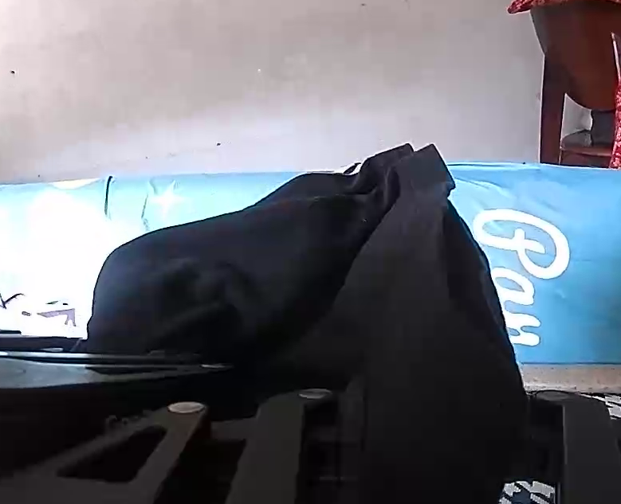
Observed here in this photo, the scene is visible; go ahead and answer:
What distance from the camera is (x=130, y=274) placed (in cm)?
21.5

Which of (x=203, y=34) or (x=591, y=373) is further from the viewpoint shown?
(x=203, y=34)

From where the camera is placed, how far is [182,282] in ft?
0.656

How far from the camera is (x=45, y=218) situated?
0.678 metres

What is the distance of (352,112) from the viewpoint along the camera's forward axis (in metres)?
1.328

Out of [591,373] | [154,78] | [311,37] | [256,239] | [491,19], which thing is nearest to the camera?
[256,239]

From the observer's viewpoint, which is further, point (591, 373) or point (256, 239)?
point (591, 373)

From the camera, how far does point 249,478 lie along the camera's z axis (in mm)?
72

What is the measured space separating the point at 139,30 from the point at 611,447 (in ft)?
3.753

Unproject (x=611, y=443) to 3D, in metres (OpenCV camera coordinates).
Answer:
(0.041, 0.027, 0.072)

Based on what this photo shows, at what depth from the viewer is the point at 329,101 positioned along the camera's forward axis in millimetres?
1293

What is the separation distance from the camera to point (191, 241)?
0.697 feet

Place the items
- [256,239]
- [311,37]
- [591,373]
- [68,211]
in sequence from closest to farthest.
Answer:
[256,239] < [591,373] < [68,211] < [311,37]

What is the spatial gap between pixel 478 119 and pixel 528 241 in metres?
1.111

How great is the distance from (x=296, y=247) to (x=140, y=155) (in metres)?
0.993

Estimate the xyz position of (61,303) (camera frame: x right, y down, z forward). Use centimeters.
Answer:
(-29.9, 6.2, 66.5)

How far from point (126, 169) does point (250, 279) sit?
38.91 inches

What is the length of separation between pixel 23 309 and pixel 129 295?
572 millimetres

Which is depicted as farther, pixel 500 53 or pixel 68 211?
pixel 500 53

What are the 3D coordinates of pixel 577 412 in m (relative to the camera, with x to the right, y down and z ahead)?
(0.041, 0.026, 0.084)

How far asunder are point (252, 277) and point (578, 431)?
0.133m

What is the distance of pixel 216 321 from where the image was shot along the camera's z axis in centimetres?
18.8

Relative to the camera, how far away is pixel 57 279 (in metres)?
0.669
